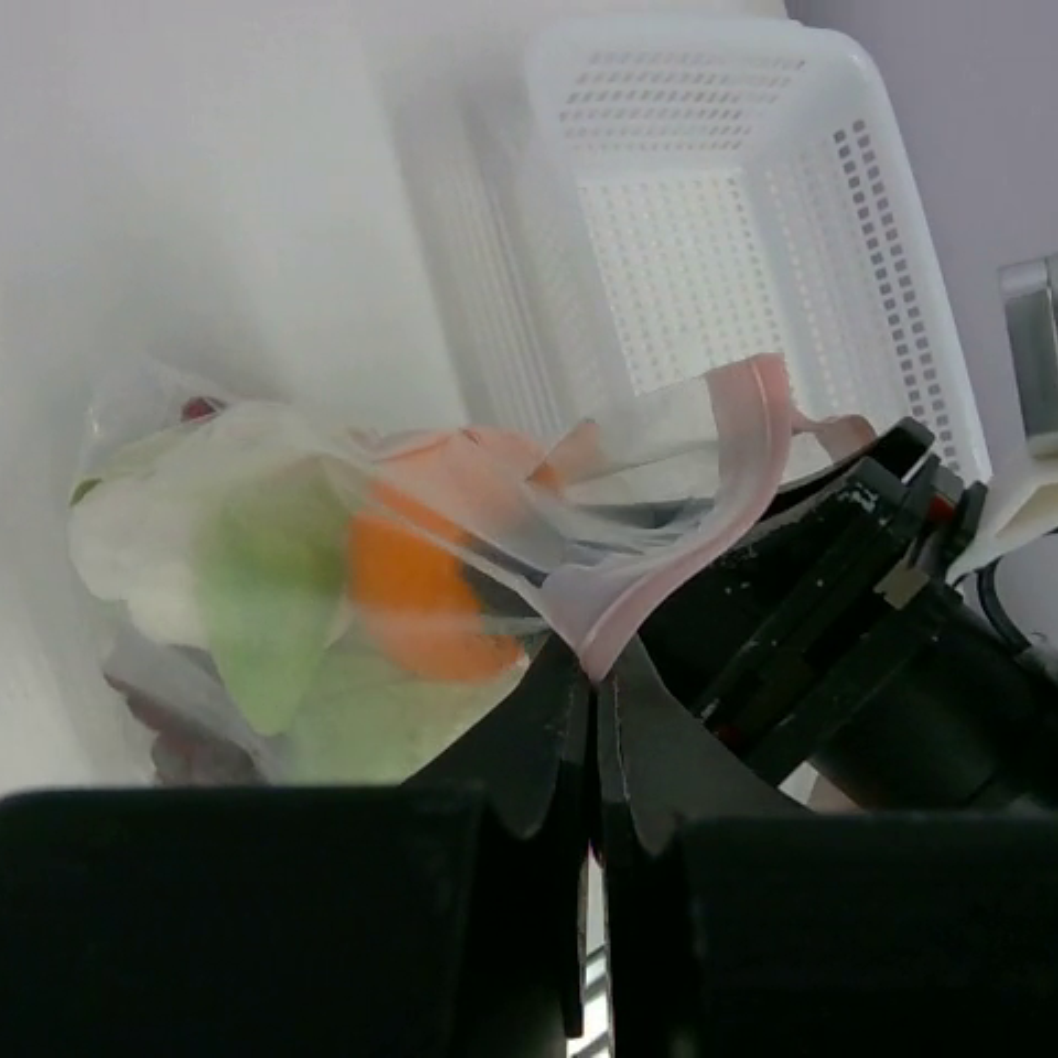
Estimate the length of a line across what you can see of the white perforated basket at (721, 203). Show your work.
Physical size ≈ 26.3 cm
Edge pixels: (519, 221), (932, 253)
Size in pixels = sqrt((932 - 519)^2 + (253 - 221)^2) = 414 px
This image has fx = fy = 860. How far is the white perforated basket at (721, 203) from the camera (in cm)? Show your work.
Distance = focal length * physical size / size in pixels = 860 * 26.3 / 414 = 54.6 cm
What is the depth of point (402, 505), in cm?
27.2
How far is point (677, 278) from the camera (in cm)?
57.7
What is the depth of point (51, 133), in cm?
40.3
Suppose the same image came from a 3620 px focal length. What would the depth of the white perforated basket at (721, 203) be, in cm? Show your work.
Distance = focal length * physical size / size in pixels = 3620 * 26.3 / 414 = 230.0 cm
